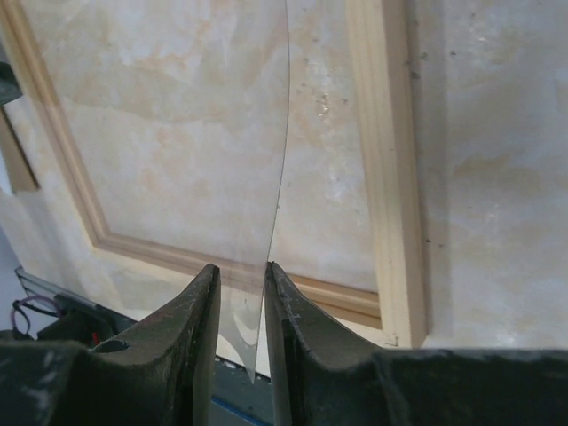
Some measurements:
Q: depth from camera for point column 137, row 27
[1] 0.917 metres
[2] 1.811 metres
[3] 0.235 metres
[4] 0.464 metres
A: 3
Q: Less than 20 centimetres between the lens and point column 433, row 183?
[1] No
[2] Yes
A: 2
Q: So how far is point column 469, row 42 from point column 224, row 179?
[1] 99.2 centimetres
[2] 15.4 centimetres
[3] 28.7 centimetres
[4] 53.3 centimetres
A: 2
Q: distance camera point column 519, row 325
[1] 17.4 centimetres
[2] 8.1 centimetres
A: 1
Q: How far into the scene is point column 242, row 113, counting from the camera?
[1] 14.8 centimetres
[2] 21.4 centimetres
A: 2
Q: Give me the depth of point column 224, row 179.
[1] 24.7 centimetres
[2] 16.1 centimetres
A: 1
